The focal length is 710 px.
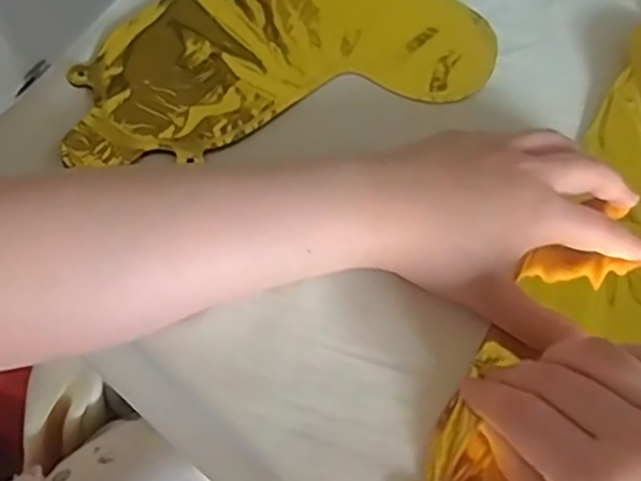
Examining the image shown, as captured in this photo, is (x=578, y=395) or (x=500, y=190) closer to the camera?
(x=578, y=395)

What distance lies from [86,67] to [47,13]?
0.197 ft

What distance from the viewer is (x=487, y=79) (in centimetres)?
46.2

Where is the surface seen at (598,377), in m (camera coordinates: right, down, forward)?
(0.111, 0.054, 0.319)

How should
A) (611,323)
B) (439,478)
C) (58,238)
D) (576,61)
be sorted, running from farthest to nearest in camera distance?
1. (576,61)
2. (611,323)
3. (439,478)
4. (58,238)

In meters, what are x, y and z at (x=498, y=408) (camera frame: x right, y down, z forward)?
(0.072, 0.069, 0.322)

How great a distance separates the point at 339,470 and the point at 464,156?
0.16 meters

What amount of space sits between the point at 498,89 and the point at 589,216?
0.11 m

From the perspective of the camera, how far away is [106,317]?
0.32 meters

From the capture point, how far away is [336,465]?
33.9 cm

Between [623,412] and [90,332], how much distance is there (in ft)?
0.72

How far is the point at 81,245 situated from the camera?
0.30 meters

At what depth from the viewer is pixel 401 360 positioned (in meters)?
0.36

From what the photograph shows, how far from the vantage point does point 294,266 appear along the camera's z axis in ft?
1.10

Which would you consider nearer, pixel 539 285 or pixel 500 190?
pixel 500 190

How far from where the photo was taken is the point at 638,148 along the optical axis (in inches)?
17.42

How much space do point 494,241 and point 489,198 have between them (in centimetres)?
2.2

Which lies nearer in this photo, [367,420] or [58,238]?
[58,238]

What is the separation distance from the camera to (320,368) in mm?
356

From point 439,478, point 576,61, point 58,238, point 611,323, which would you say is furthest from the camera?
point 576,61

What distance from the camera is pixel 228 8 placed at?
448 millimetres

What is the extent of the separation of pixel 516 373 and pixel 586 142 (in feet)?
0.57

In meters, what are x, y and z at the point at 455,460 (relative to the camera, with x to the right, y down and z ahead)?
(0.058, 0.097, 0.345)
